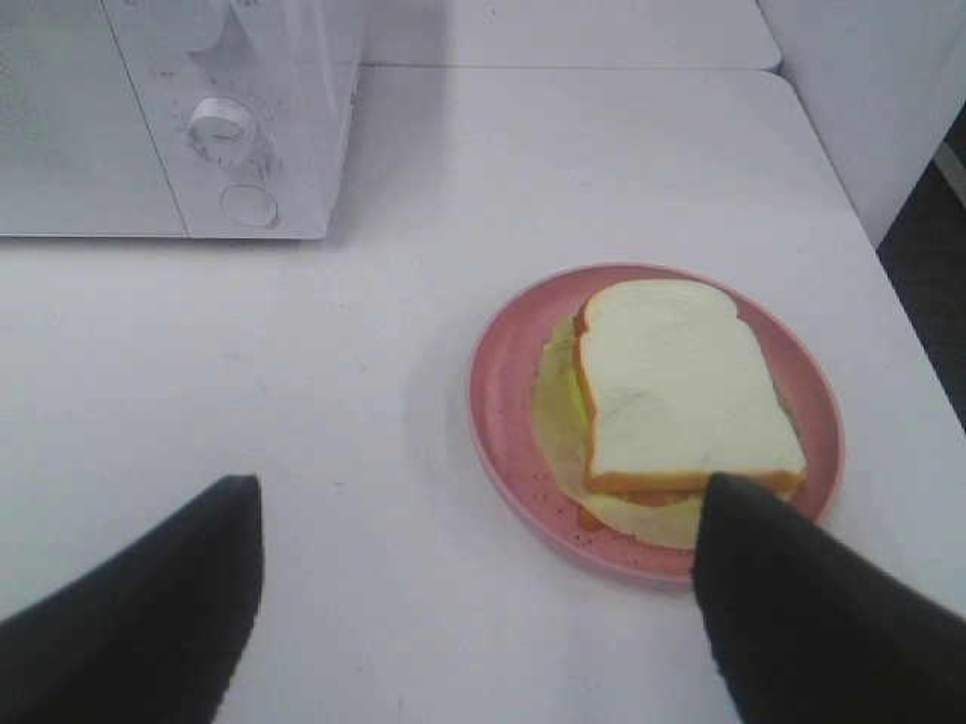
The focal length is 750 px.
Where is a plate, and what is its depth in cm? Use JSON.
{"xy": [507, 353], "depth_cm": 46.2}
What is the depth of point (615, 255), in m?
0.537
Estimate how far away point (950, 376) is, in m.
1.399
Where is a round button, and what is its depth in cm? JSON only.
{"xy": [246, 204], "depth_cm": 49.2}
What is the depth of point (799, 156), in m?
0.618
